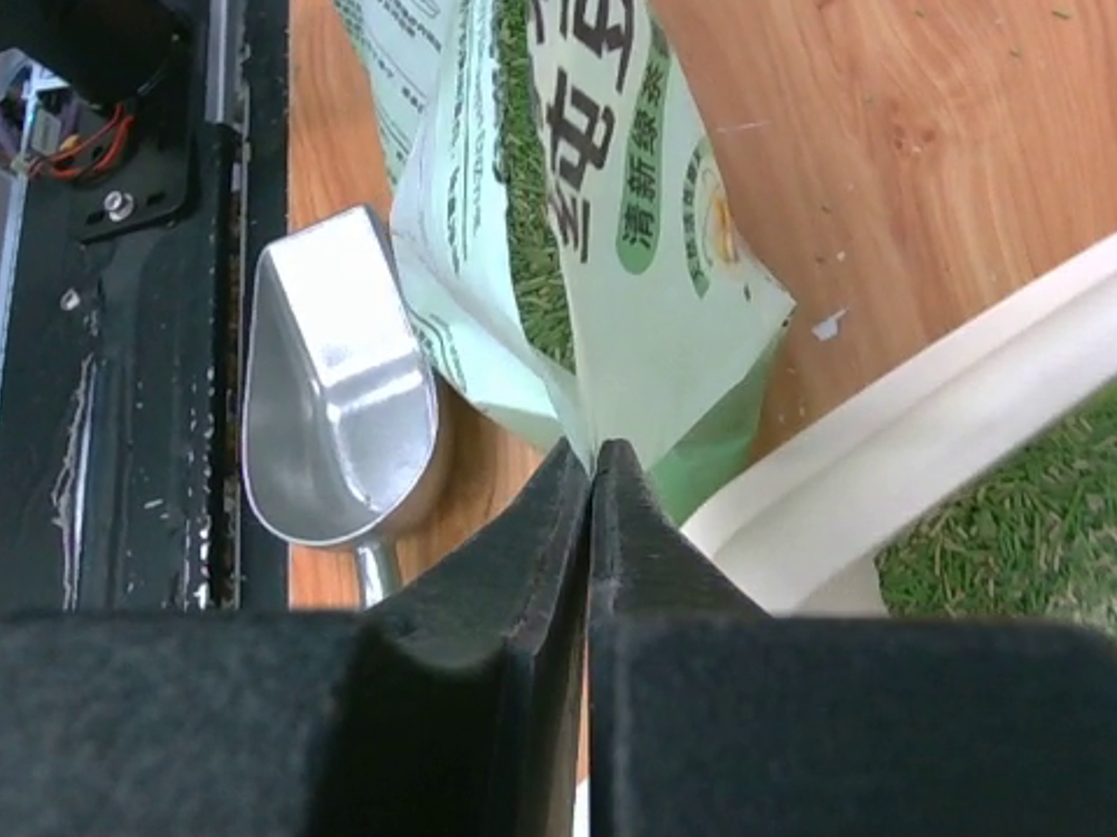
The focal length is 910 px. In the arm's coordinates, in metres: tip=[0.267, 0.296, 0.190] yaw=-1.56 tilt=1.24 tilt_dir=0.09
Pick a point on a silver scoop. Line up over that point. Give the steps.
Silver scoop: pixel (343, 430)
Where the gripper would land: (737, 576)
Offset right in the image ~ -0.157 m
Offset up in the image ~ 0.064 m
Image right, in the arm's axes = (cos(yaw), sin(yaw)) = (cos(-1.56), sin(-1.56)) = (0.011, -1.000)
Image up, in the arm's axes = (-sin(yaw), cos(yaw)) = (1.000, 0.011)
Move = offset right * image right + offset up * image up = -0.157 * (0.011, -1.000) + 0.064 * (1.000, 0.011) = (0.062, 0.158) m
Goal = tip + move = (0.267, 0.296) + (0.062, 0.158) = (0.329, 0.454) m
Length of the move = sqrt(0.062**2 + 0.158**2) = 0.170 m
Lined up before the move (within 0.02 m)? 0.170 >= 0.02, so no
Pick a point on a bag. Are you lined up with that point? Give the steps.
Bag: pixel (586, 294)
Where the gripper would land: (737, 576)
Offset right in the image ~ -0.001 m
Offset up in the image ~ 0.028 m
Image right, in the arm's axes = (cos(yaw), sin(yaw)) = (cos(-1.56), sin(-1.56)) = (0.011, -1.000)
Image up, in the arm's axes = (-sin(yaw), cos(yaw)) = (1.000, 0.011)
Move = offset right * image right + offset up * image up = -0.001 * (0.011, -1.000) + 0.028 * (1.000, 0.011) = (0.028, 0.001) m
Goal = tip + move = (0.267, 0.296) + (0.028, 0.001) = (0.295, 0.297) m
Length of the move = sqrt(0.028**2 + 0.001**2) = 0.028 m
Lined up (within 0.02 m)? 0.028 >= 0.02, so no
